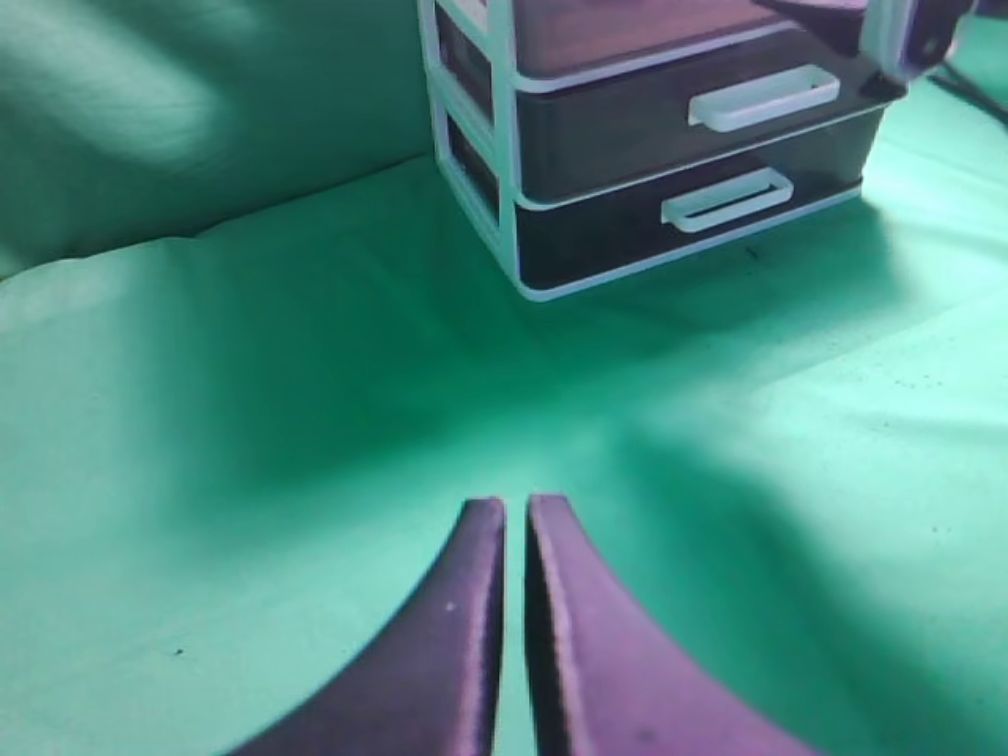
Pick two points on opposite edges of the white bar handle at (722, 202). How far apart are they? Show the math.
Physical span ≈ 10.7 cm
Edge pixels: (664, 222), (788, 181)
Span in pixels = √((788 - 664)² + (222 - 181)²) = 131 px
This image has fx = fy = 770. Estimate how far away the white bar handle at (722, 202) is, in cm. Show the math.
Distance from the camera = focal length × physical span / span in pixels = 770 × 10.7 / 131 = 62.9 cm
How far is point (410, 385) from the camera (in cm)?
58.0
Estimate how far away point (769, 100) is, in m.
0.534
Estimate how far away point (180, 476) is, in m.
0.532
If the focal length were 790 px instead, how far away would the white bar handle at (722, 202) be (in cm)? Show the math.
Distance from the camera = focal length × physical span / span in pixels = 790 × 10.7 / 131 = 64.5 cm
